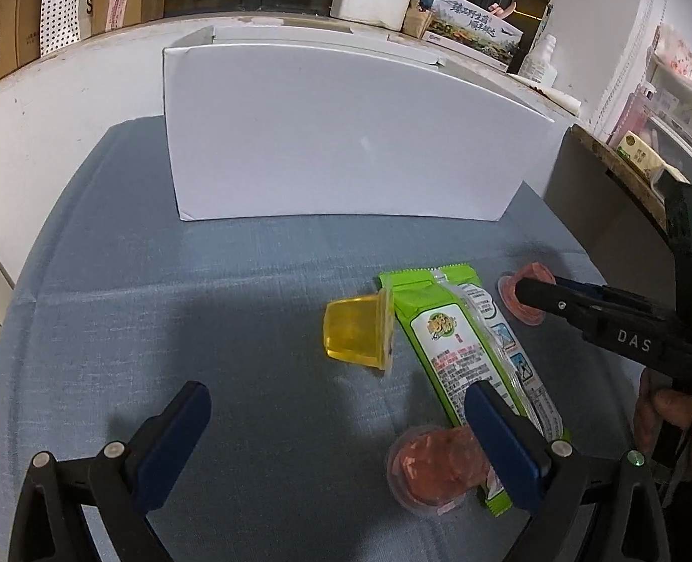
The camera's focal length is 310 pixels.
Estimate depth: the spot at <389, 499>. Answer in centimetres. 11.0 cm.
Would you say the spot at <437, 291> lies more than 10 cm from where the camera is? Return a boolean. True
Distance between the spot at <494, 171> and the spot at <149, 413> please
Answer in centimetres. 28.3 cm.
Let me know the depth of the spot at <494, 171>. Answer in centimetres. 22.2 cm.
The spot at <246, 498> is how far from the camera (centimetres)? 9.9 cm.
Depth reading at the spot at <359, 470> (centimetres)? 11.7 cm.
